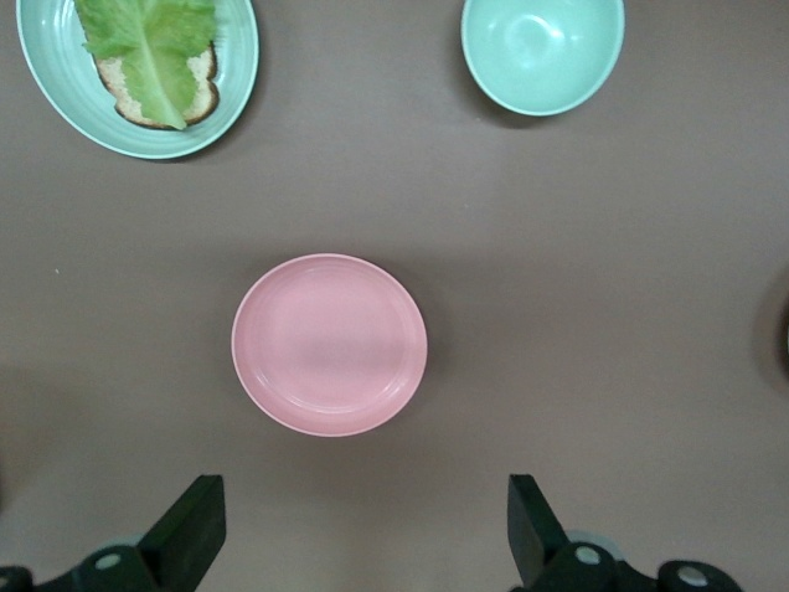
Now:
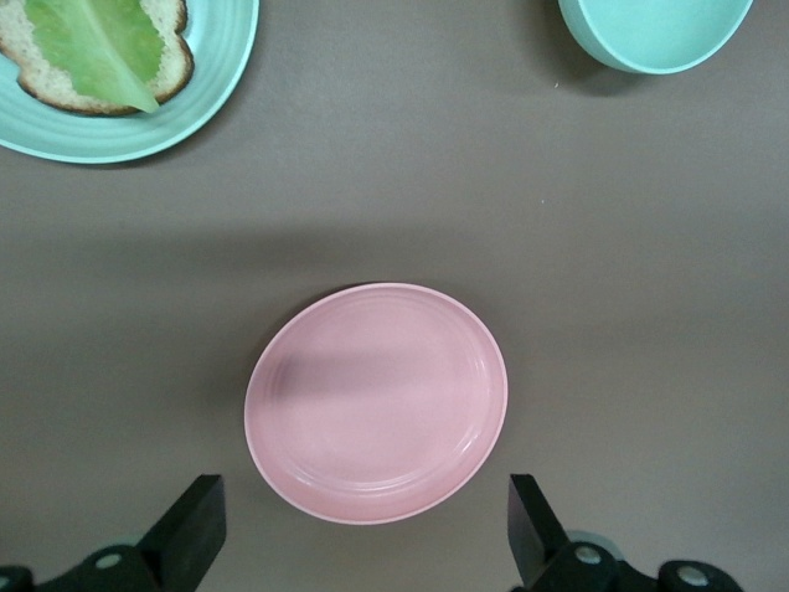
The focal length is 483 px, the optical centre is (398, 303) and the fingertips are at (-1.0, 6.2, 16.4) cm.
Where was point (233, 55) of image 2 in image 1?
[242, 93]
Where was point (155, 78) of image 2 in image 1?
[191, 107]
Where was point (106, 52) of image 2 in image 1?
[159, 93]
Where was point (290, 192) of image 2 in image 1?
[278, 186]
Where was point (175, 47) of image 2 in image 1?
[206, 88]
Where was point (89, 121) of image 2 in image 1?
[153, 132]
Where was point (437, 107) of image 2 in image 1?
[386, 132]
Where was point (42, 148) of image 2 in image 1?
[124, 148]
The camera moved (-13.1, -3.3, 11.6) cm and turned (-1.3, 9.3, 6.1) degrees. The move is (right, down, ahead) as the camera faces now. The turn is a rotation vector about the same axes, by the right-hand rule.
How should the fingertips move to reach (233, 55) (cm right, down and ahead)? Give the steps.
Match in image 1: (242, 93)
Lens distortion: small
With the camera's turn undone = (242, 93) rotated by (1.3, -9.3, -6.1) degrees = (123, 87)
Parallax in x = 123 − 233 = -110 px
Pixels from centre = 123 − 398 = -275 px
Depth = (focal length × move right − pixels from centre × move ahead) ÷ parallax = (483 × (-13.1) − (-275) × 11.6) ÷ (-110) = (-6327.3 − (-3190)) ÷ (-110) = -3137.3 ÷ (-110) = 28.5 cm
Right of the camera ≈ -9.8 cm
Down from the camera ≈ -14.8 cm
From the fingertips = (right, down, depth) − fingertips = (-9.8, -14.8, 28.5) − (-1.0, 6.2, 16.4) = (-8.8, -21.0, 12.1) cm
Between the fingers? no
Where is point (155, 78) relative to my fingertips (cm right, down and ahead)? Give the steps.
Match in image 1: (191, 107)
Lens distortion: small
With the camera's turn undone = (191, 107) rotated by (1.3, -9.3, -6.1) degrees = (64, 105)
Parallax in x = 64 − 155 = -91 px
Pixels from centre = 64 − 398 = -334 px
Depth = (focal length × move right − pixels from centre × move ahead) ÷ parallax = (483 × (-13.1) − (-334) × 11.6) ÷ (-91) = (-6327.3 − (-3874.4)) ÷ (-91) = -2452.9 ÷ (-91) = 27.0 cm
Right of the camera ≈ -13.8 cm
Down from the camera ≈ -12.7 cm
From the fingertips = (right, down, depth) − fingertips = (-13.8, -12.7, 27.0) − (-1.0, 6.2, 16.4) = (-12.8, -18.9, 10.6) cm
Between the fingers? no
